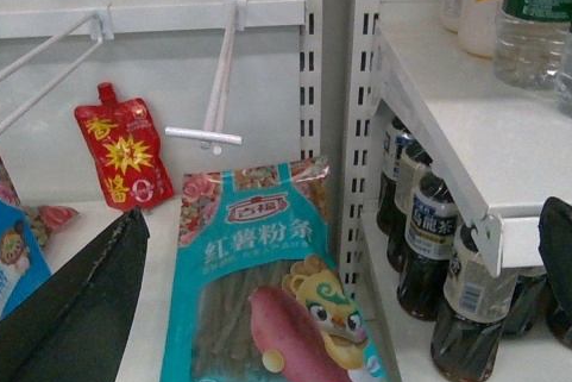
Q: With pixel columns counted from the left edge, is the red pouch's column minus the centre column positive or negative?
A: negative
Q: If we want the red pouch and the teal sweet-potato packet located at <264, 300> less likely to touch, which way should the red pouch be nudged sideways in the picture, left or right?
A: left
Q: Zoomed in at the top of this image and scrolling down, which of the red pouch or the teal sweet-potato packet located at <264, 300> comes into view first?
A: the red pouch
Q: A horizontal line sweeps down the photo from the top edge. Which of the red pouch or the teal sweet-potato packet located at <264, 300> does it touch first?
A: the red pouch
